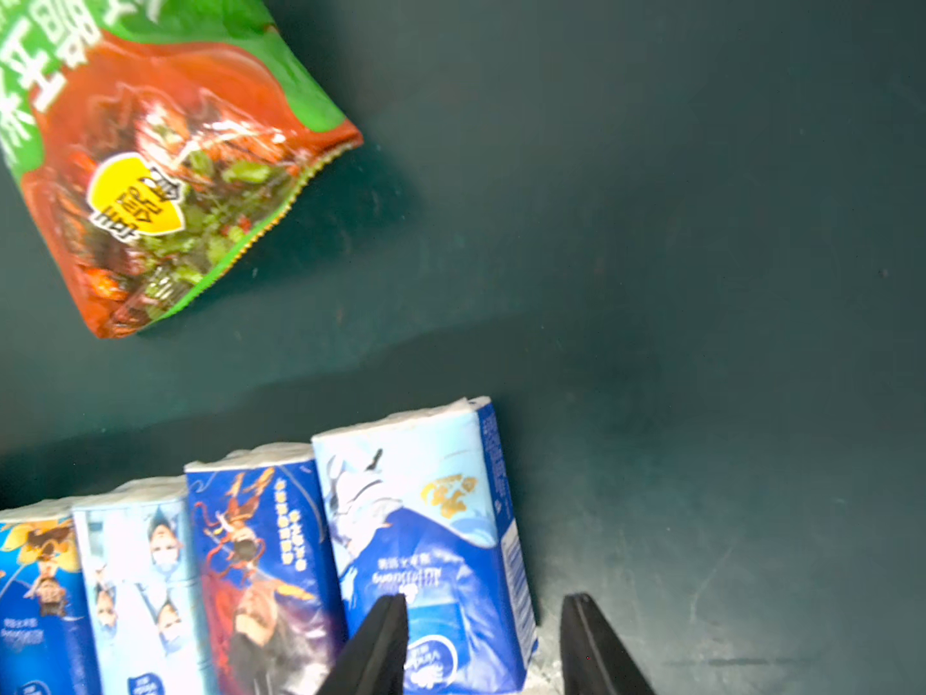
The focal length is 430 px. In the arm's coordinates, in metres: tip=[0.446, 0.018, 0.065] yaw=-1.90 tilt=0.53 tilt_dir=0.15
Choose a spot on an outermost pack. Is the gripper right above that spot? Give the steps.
Outermost pack: at (430, 535)
Where the gripper would land: (489, 584)
Error right in the image ≈ -0.016 m
Error up in the image ≈ 0.010 m
Image right, in the arm's axes = (cos(yaw), sin(yaw)) = (cos(-1.90), sin(-1.90)) = (-0.323, -0.946)
Image up, in the arm's axes = (-sin(yaw), cos(yaw)) = (0.946, -0.323)
Move = error right × image right + error up × image up = -0.016 × (-0.323, -0.946) + 0.010 × (0.946, -0.323) = (0.015, 0.012) m
New position = tip + move = (0.446, 0.018) + (0.015, 0.012) = (0.461, 0.030) m
Distance to move = √(0.015² + 0.012²) = 0.019 m
Lined up (within 0.02 m)? 0.019 < 0.02, so yes
